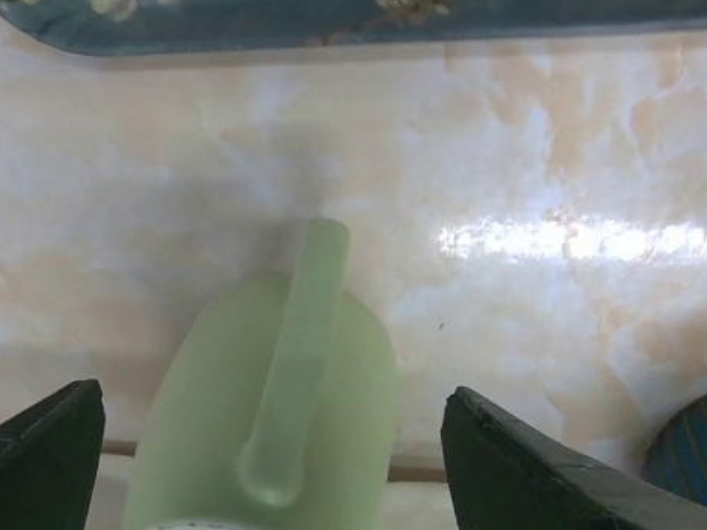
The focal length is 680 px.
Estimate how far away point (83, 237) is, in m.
0.247
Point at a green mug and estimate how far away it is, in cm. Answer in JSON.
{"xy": [267, 438], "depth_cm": 16.4}
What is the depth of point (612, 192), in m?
0.201
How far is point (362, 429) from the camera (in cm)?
19.9
